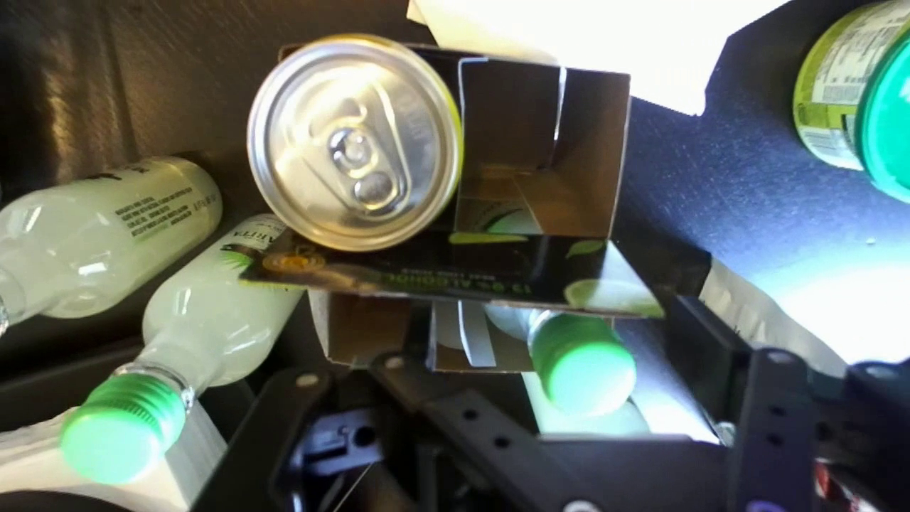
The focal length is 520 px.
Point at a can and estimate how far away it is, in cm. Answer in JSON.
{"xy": [356, 143], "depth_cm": 13.9}
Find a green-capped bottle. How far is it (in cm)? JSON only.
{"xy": [583, 366], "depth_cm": 13.9}
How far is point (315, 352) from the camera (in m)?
0.32
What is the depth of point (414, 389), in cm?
10.8
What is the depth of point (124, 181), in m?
0.21
